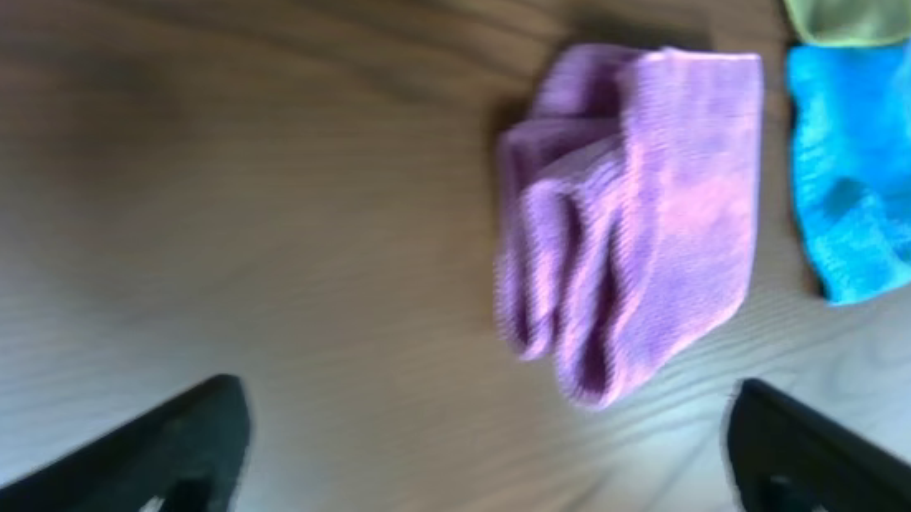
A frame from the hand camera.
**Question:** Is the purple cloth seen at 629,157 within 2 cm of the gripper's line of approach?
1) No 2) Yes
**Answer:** 1

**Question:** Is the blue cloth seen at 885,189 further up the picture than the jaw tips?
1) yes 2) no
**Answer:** 1

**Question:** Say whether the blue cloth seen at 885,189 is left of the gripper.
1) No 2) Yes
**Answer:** 1

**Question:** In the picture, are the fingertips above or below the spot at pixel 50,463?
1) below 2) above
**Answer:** 2

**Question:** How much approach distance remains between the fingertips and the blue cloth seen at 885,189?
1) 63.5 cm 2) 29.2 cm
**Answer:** 2

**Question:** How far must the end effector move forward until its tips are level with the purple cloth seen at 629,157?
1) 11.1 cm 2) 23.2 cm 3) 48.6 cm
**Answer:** 1

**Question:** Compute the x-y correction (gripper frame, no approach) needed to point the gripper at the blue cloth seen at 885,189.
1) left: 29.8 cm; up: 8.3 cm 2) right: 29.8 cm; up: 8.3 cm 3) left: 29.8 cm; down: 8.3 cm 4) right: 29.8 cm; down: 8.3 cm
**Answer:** 4

